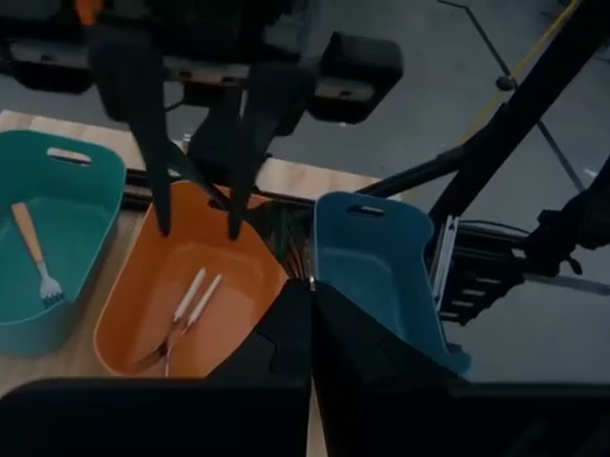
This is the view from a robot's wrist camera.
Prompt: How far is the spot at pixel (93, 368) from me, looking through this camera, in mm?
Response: 471 millimetres.

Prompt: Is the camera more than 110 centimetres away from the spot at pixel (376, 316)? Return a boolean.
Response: False

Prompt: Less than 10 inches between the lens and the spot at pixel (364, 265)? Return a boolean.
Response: False

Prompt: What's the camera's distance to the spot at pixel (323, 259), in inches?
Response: Roughly 26.5 inches.

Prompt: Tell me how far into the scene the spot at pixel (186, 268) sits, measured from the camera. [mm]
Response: Roughly 592 millimetres from the viewpoint.

